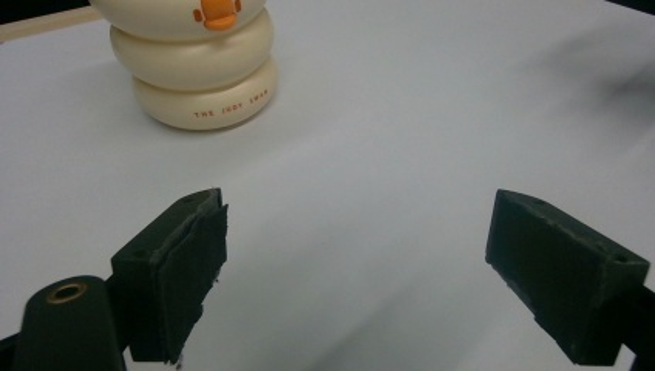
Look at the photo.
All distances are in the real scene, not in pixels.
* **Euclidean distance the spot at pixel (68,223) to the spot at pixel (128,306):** 165 millimetres
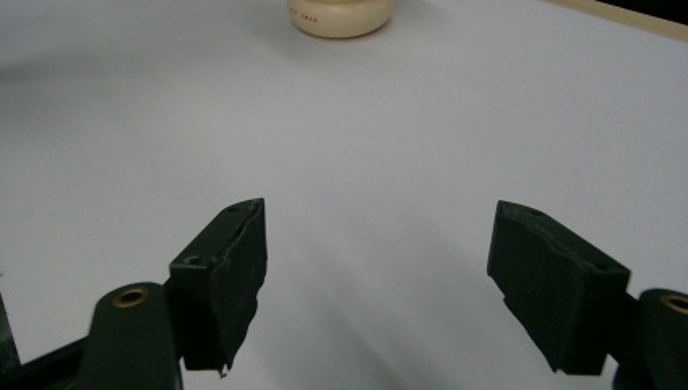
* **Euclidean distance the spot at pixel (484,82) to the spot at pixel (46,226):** 314 millimetres
